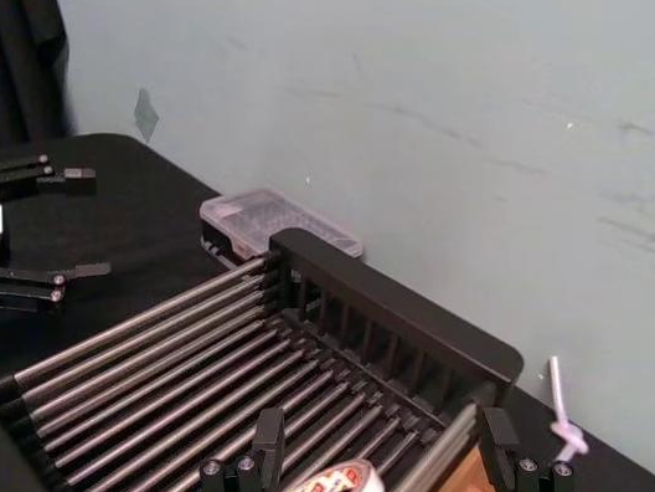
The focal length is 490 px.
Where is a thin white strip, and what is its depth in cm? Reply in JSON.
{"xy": [561, 426], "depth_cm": 36.5}
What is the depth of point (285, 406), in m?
0.346
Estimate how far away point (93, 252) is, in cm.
49.4
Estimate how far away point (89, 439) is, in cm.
30.6
